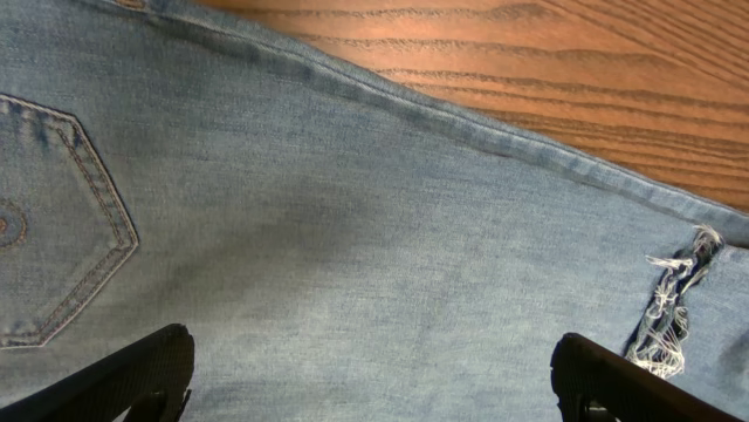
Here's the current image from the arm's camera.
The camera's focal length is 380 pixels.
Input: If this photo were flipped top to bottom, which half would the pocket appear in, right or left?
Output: left
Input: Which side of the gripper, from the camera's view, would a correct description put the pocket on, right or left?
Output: left
